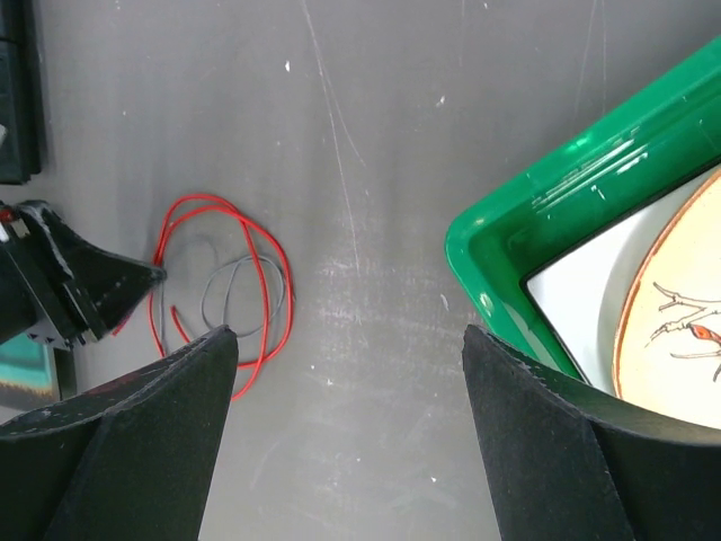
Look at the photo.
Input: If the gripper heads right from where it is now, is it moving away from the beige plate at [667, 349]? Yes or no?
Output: no
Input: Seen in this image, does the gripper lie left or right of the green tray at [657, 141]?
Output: left
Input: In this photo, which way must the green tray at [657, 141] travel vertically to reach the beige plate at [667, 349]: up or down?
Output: down
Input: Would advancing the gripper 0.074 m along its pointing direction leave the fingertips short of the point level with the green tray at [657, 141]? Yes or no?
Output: yes
